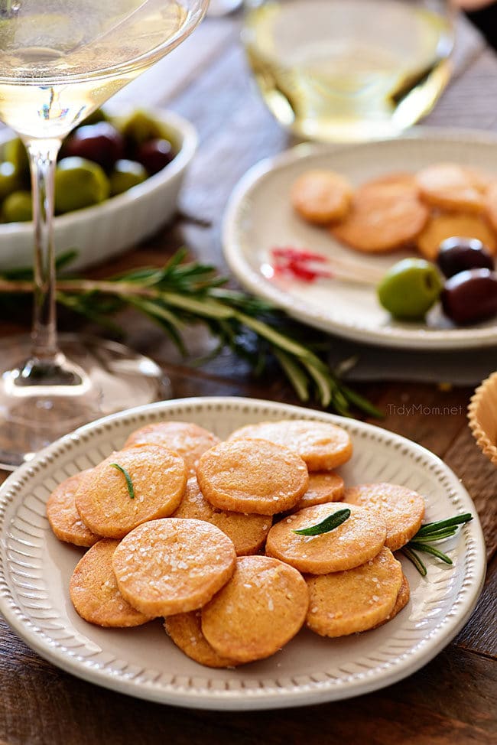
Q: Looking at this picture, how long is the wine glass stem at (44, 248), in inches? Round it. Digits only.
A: 3
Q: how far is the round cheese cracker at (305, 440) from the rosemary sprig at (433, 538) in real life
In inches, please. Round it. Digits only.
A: 2
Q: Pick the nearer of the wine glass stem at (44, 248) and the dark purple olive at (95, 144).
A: wine glass stem
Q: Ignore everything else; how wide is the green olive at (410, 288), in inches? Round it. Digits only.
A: 1
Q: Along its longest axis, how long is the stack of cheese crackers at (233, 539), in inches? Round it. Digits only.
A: 4
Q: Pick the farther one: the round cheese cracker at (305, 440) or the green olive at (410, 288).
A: green olive
